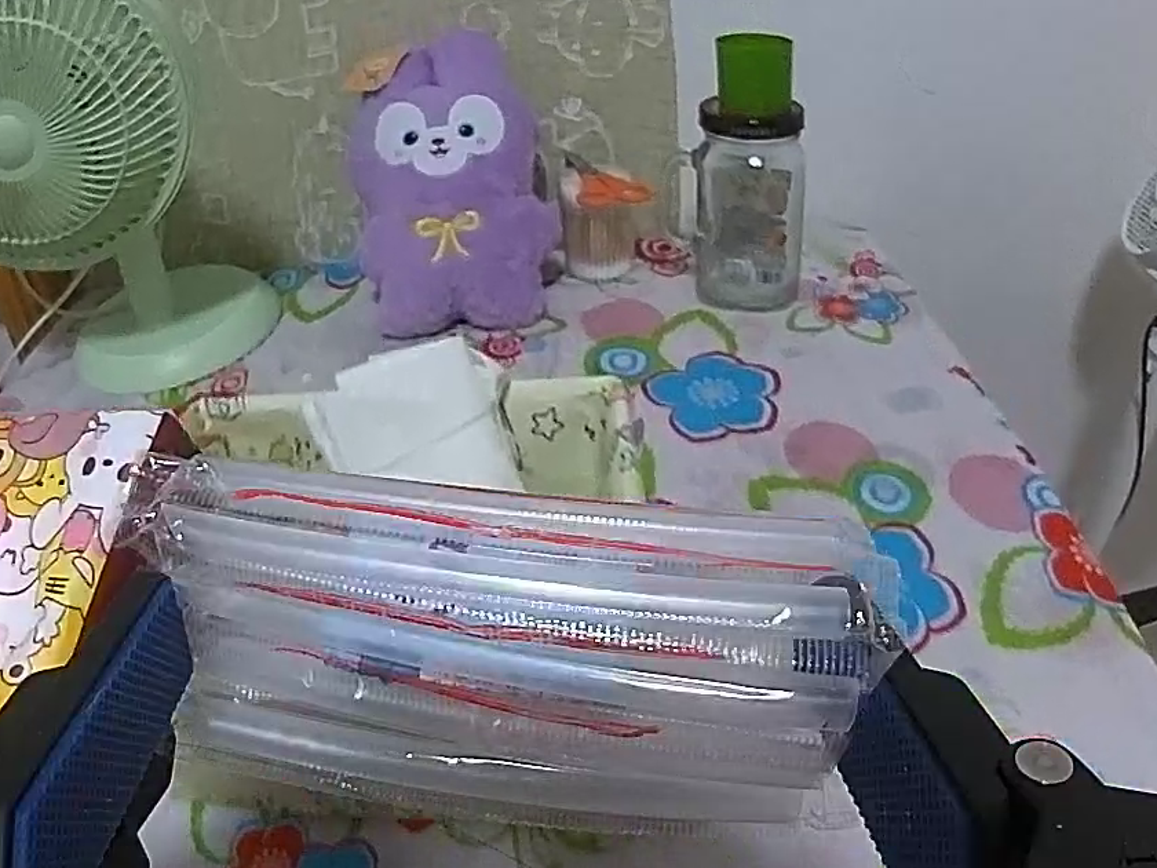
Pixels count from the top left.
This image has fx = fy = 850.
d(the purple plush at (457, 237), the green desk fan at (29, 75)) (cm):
30
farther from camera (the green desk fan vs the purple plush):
purple plush
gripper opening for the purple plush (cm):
12
